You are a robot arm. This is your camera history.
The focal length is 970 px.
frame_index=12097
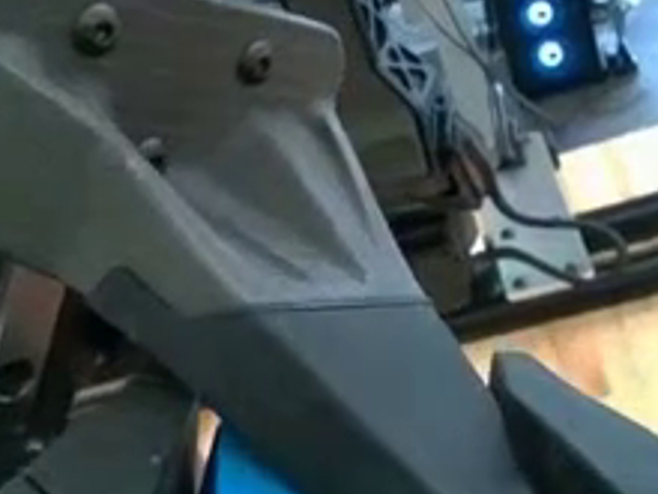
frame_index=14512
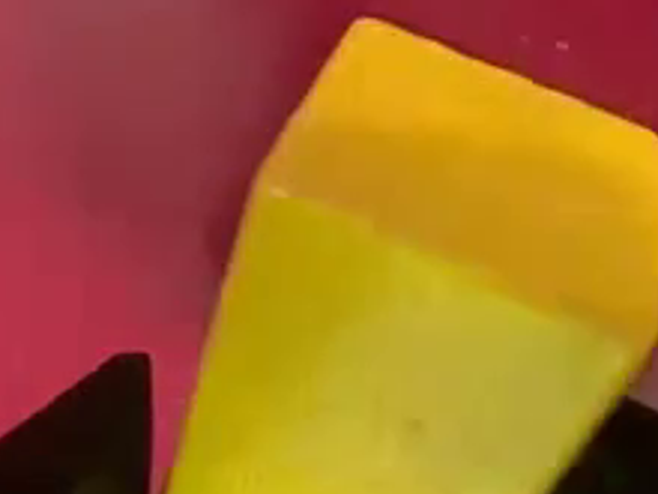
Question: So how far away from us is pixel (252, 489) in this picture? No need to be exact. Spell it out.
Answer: eighty-eight millimetres

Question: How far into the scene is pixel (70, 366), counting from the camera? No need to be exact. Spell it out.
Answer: one hundred thirty-eight millimetres

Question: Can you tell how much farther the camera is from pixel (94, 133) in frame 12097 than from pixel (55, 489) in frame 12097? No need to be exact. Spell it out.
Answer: twenty-four millimetres

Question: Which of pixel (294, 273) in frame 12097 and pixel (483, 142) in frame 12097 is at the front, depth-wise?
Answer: pixel (294, 273) in frame 12097

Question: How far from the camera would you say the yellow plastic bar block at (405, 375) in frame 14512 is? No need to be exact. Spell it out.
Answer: seventy-seven millimetres

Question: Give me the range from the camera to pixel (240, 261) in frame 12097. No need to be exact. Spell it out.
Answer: ninety-two millimetres

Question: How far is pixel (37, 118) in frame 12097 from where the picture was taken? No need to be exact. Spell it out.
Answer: ninety-seven millimetres

